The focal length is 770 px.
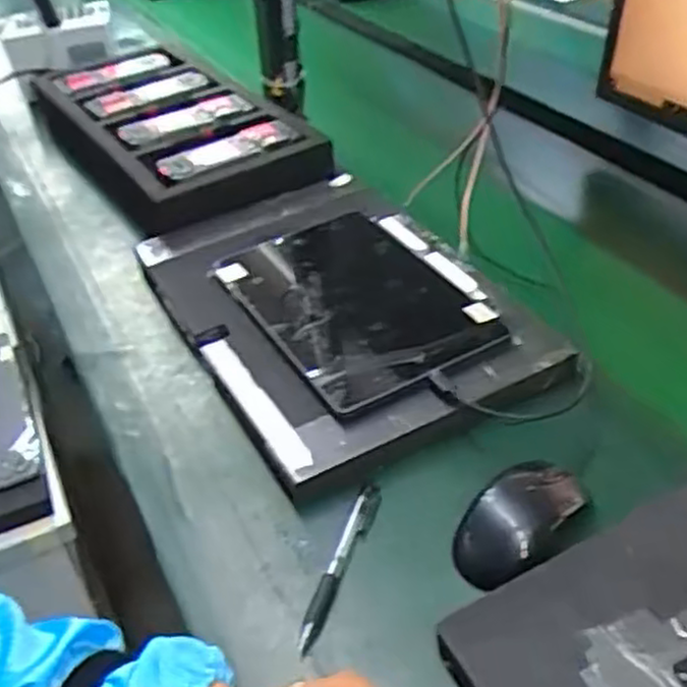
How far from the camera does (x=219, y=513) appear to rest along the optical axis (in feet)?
1.781

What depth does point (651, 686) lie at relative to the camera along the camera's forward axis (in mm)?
407

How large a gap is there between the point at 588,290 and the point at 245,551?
0.407 m

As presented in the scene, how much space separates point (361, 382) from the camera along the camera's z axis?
58.9 centimetres

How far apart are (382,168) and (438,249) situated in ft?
1.922

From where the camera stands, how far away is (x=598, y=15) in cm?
129.2

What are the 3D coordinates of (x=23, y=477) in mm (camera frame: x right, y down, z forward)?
(-291, 123, 699)

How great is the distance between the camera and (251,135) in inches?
33.36

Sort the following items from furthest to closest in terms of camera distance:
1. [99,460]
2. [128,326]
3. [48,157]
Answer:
[99,460], [48,157], [128,326]

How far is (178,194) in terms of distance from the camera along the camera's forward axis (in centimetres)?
80.9

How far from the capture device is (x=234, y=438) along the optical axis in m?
0.593

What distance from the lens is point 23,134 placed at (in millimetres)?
1059

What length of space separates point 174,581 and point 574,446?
1.000 feet

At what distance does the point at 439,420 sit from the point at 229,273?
25.4cm

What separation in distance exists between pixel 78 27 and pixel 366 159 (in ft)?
1.556

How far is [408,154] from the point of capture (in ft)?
4.023

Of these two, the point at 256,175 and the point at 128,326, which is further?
the point at 256,175

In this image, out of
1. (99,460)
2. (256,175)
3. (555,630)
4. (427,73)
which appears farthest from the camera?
(99,460)

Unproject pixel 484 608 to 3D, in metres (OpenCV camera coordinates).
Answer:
(0.084, 0.156, 0.451)

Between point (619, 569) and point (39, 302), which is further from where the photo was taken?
point (39, 302)

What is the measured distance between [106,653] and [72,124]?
698 millimetres

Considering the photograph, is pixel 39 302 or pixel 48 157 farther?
pixel 39 302

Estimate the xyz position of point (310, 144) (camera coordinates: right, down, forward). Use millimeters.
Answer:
(-36, -218, 838)
